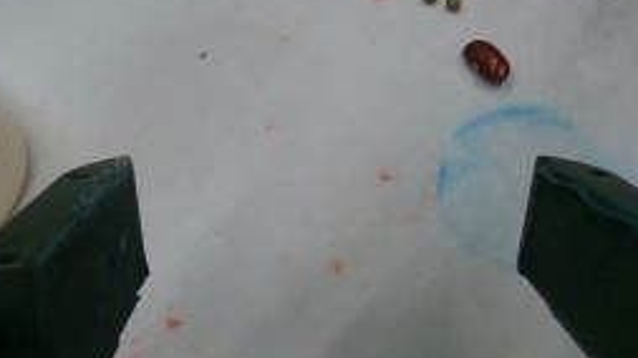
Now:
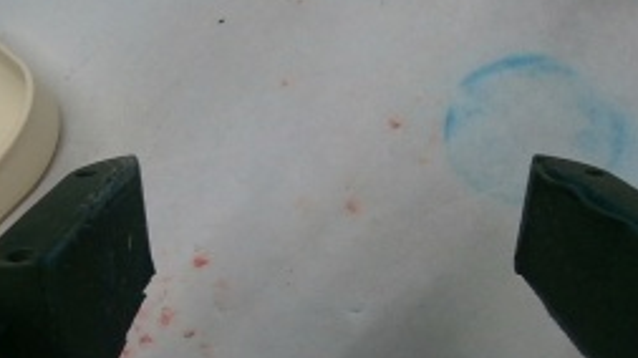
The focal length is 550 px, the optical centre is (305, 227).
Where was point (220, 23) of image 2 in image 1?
[201, 58]
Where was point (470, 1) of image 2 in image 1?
[465, 44]
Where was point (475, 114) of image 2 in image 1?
[470, 169]
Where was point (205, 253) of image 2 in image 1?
[179, 313]
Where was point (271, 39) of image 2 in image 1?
[254, 77]
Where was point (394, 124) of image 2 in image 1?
[384, 177]
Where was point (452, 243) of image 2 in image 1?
[446, 312]
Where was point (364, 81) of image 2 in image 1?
[352, 128]
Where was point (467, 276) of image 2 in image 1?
[462, 350]
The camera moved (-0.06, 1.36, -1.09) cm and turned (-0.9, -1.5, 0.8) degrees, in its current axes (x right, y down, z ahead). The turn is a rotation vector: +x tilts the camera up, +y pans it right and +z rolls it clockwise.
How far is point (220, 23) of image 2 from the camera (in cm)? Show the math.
Same point in image 1: (201, 58)
Lens distortion: small
Corrected for the turn = (201, 58) rotated by (0.9, 1.5, -0.8) degrees = (213, 51)
Disparity in y = 51 - 23 = 28 px
Pixels from centre = 51 - 227 = -176 px
Depth = (focal length * move down - pixels from centre * move ahead) / disparity = (550 * 1.36 - (-176) * (-1.09)) / 28 = (748 - 191.84) / 28 = 556.16 / 28 = 19.9 cm
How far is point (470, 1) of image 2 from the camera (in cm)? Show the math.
Same point in image 1: (465, 44)
Lens distortion: small
Corrected for the turn = (465, 44) rotated by (0.9, 1.5, -0.8) degrees = (479, 30)
Disparity in y = 30 - 1 = 29 px
Pixels from centre = 30 - 227 = -197 px
Depth = (focal length * move down - pixels from centre * move ahead) / disparity = (550 * 1.36 - (-197) * (-1.09)) / 29 = (748 - 214.73) / 29 = 533.27 / 29 = 18.4 cm
